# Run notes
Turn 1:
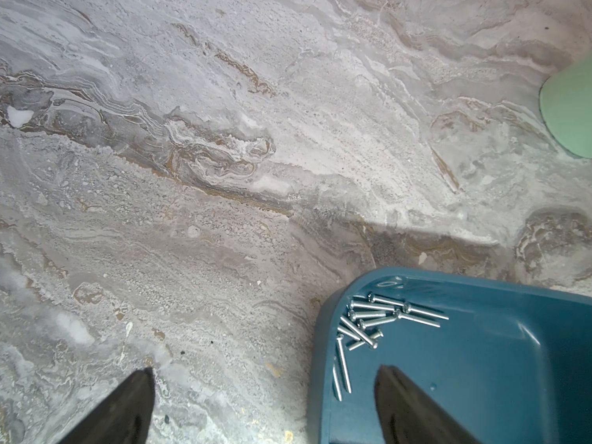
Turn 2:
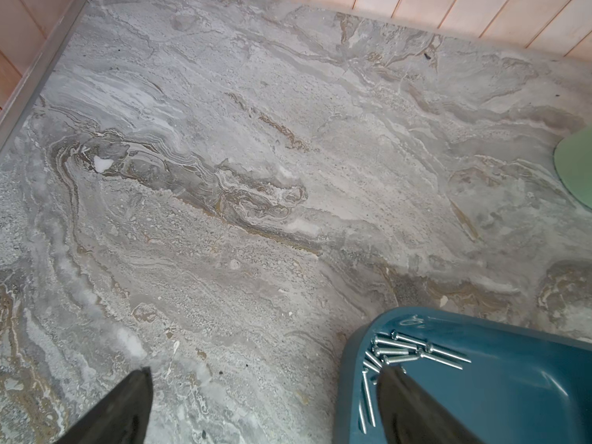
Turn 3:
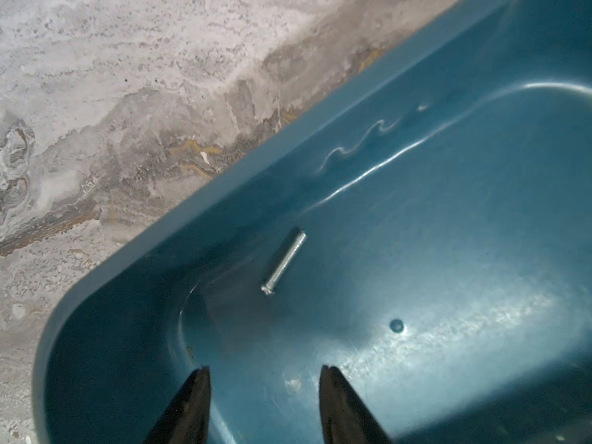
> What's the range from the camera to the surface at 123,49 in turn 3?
Approximately 0.129 m
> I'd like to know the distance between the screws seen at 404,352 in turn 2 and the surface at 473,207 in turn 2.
Approximately 0.178 m
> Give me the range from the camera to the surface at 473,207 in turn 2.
Approximately 0.327 m
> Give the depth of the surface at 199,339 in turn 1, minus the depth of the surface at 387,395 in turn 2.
0.111 m
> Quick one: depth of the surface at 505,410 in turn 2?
Approximately 0.259 m
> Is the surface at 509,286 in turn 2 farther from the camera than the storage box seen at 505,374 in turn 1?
Yes
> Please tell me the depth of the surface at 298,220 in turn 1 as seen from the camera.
Approximately 0.243 m
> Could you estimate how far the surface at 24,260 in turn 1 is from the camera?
Approximately 0.181 m
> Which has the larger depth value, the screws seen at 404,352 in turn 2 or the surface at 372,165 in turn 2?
The surface at 372,165 in turn 2
